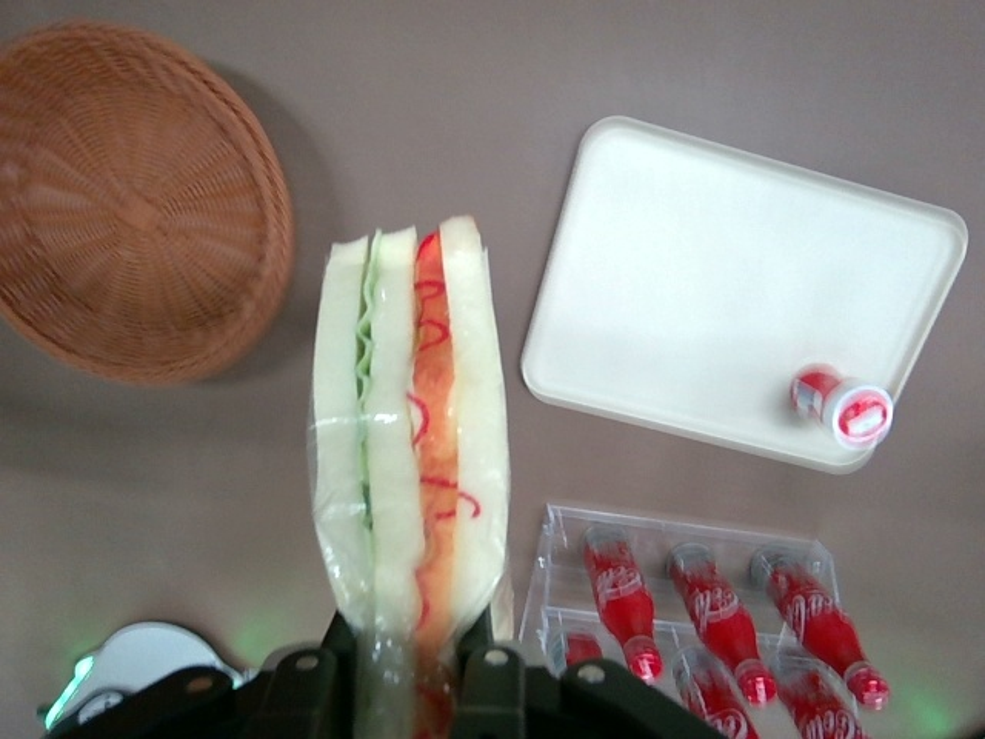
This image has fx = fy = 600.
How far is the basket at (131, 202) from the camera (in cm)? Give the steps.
True size ≈ 28.6 cm
Edge pixels: (147, 34), (147, 384)
Apparent size = 384 − 34 = 350 px
Distance from the camera = focal length × true size / apparent size = 600 × 28.6 / 350 = 49.0 cm
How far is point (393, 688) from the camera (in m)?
0.126
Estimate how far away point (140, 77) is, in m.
0.496
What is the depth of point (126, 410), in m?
0.607
